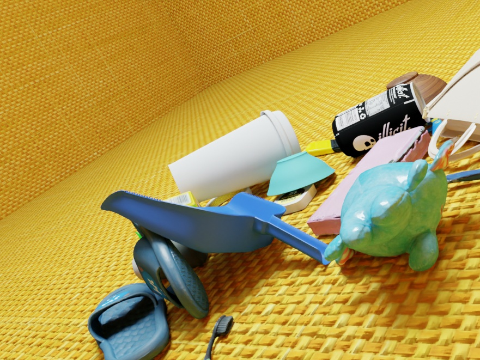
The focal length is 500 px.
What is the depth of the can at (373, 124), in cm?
82.7
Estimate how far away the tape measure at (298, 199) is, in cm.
80.3
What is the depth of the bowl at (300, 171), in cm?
83.6
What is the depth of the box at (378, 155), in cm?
70.3
